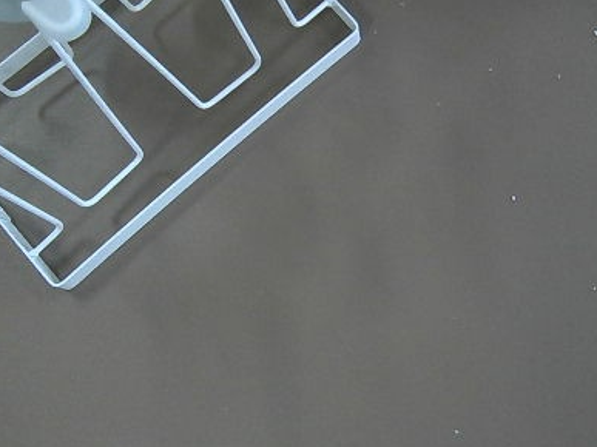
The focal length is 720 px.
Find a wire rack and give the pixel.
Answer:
(105, 104)

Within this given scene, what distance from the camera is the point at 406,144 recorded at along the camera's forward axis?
1.345 feet

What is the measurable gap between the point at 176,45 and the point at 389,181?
15.4 centimetres

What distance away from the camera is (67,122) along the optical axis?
443 mm

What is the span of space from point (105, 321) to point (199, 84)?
148 millimetres

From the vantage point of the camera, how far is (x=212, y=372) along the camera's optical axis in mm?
400

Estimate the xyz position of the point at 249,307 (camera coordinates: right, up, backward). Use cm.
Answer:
(-2.7, -4.7, -40.4)

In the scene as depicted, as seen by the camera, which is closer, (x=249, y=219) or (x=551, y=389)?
(x=551, y=389)

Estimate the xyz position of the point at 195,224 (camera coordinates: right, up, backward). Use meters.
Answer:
(-0.059, -0.001, -0.419)

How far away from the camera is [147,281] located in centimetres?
41.6

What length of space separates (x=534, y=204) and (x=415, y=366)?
0.112 metres

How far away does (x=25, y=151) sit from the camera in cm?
44.3

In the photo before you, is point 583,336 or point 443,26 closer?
point 583,336

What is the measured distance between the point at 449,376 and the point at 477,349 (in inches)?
0.84

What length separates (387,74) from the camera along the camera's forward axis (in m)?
0.420

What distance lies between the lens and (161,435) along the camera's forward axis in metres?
0.397

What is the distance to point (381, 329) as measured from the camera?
1.280ft

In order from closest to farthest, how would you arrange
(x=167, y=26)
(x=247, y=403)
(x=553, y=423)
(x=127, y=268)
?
(x=553, y=423) < (x=247, y=403) < (x=127, y=268) < (x=167, y=26)
